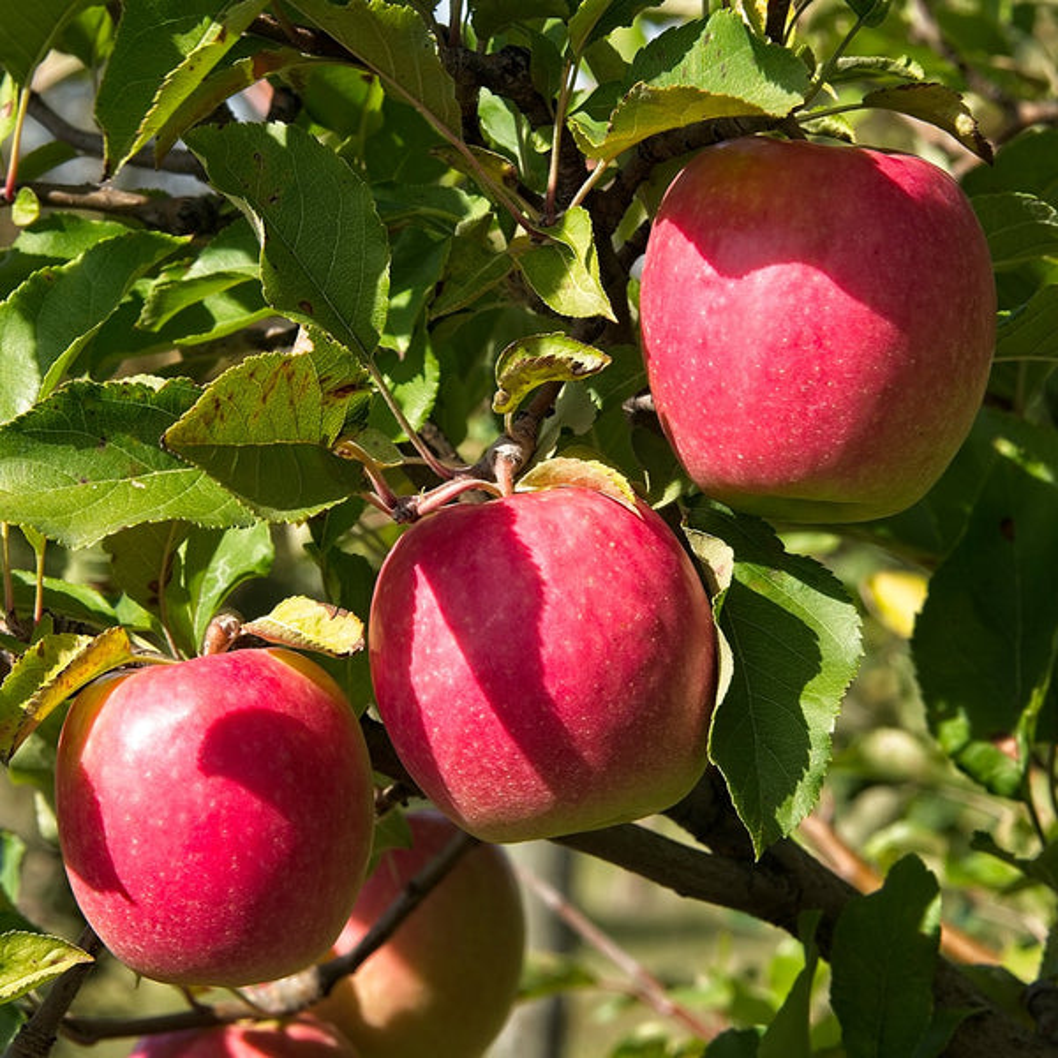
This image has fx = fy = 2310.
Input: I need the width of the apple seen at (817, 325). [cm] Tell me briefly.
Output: 7.8 cm or so.
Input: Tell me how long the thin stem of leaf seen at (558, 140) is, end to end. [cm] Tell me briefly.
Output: My estimate is 3.6 cm.
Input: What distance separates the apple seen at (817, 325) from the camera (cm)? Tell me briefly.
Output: The apple seen at (817, 325) sits about 46.5 cm away.
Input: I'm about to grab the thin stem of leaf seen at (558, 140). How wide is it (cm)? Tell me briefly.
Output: My estimate is 0.2 cm.
